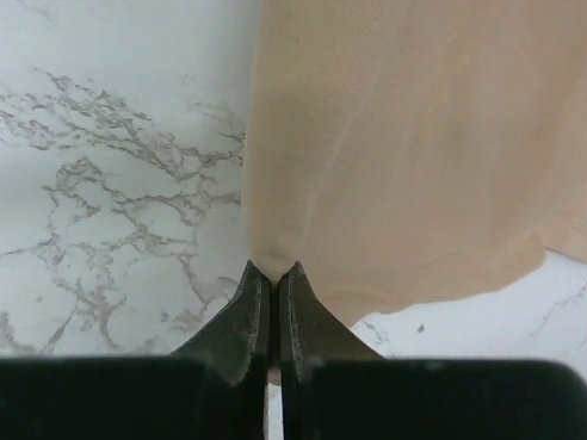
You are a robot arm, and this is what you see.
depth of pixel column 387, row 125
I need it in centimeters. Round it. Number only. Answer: 19
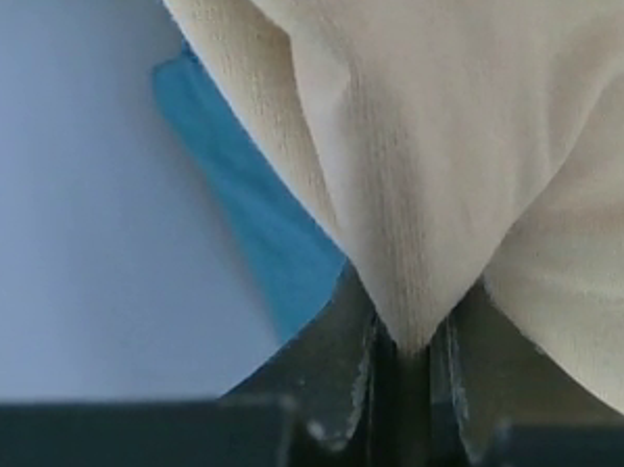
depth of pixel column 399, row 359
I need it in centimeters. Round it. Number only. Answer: 9
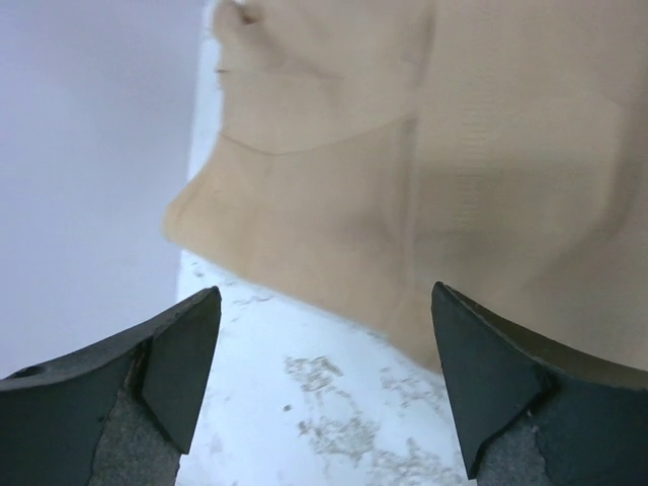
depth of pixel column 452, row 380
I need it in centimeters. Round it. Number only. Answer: 13
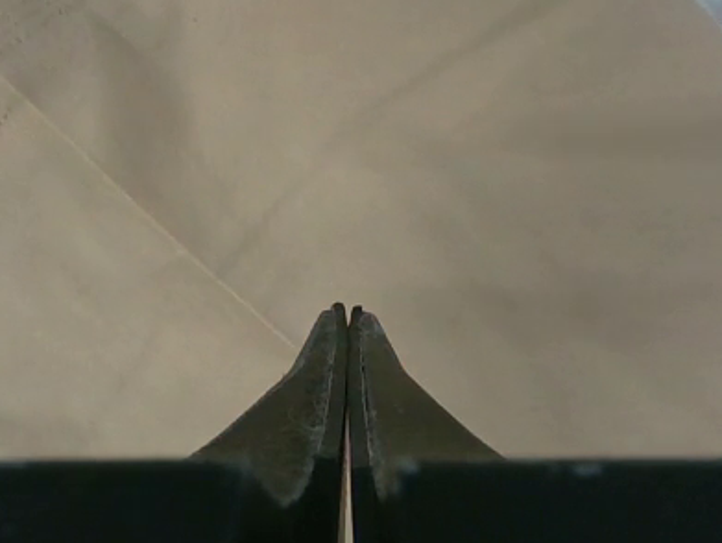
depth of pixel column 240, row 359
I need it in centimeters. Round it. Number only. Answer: 21
